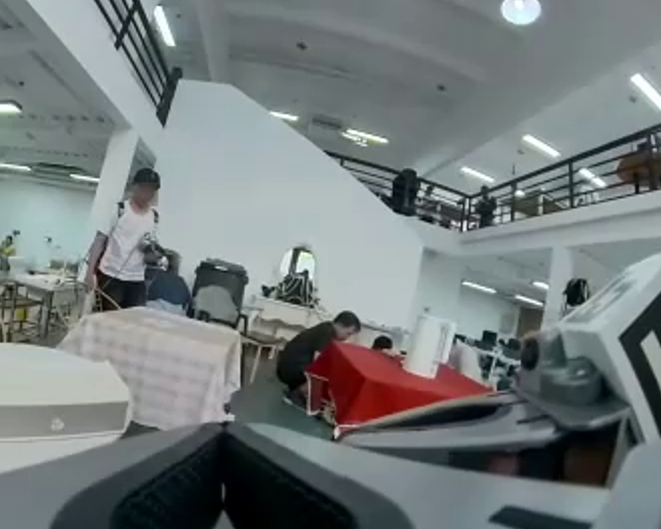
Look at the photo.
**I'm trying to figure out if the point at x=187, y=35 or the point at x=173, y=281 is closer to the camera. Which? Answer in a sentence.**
Between the point at x=187, y=35 and the point at x=173, y=281, the one more in the foreground is the point at x=173, y=281.

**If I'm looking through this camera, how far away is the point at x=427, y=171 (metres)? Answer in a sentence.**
The distance between the lens and the point at x=427, y=171 is 8.54 metres.

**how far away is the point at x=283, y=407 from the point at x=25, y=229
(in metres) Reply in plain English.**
Straight-line distance, the point at x=25, y=229 to the point at x=283, y=407: 5.99 metres.

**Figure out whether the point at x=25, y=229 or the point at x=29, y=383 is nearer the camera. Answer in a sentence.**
Weighing the point at x=29, y=383 against the point at x=25, y=229 for camera distance, the nearer is the point at x=29, y=383.

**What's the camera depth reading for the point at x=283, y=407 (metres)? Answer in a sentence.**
From where the picture was taken, the point at x=283, y=407 is about 2.35 metres away.

